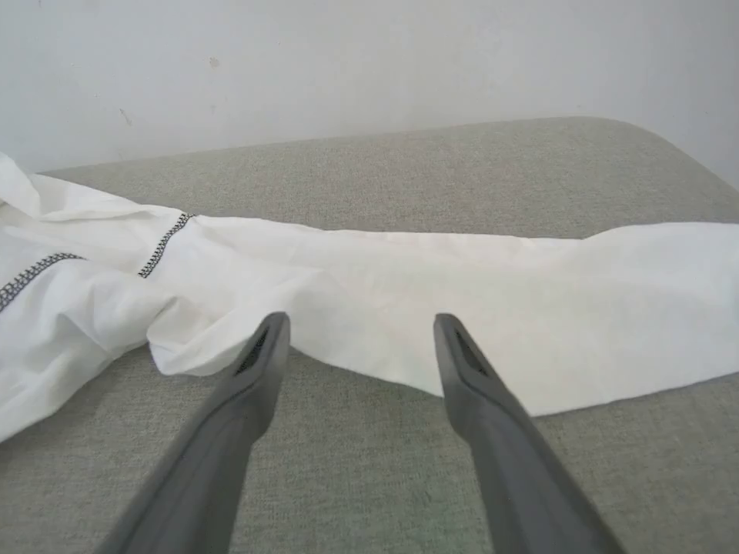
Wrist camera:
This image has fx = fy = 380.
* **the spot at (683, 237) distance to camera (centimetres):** 19
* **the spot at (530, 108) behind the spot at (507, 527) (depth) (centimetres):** 39
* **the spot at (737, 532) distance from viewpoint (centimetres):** 12
